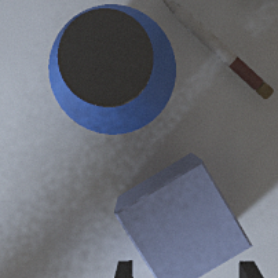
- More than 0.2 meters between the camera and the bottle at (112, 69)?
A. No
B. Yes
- A.
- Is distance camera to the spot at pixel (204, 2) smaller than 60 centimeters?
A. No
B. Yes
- B.
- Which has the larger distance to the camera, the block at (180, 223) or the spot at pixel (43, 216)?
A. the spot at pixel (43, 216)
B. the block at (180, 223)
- A.
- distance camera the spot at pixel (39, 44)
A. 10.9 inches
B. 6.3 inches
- A.
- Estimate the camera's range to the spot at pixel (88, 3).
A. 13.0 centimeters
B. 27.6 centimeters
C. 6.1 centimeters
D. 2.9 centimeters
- B.
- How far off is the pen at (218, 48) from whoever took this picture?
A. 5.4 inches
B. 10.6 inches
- B.
